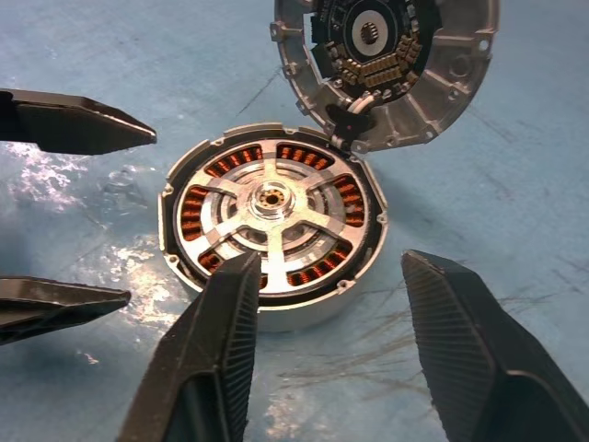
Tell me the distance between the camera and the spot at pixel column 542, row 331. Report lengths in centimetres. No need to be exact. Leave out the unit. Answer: 16
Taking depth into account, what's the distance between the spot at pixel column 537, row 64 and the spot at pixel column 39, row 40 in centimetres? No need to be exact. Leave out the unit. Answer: 38
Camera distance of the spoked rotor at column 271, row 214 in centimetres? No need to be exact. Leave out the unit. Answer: 15
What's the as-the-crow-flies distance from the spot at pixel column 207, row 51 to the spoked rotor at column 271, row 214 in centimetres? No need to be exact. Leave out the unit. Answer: 18
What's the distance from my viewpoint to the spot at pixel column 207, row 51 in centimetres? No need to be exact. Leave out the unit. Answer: 27
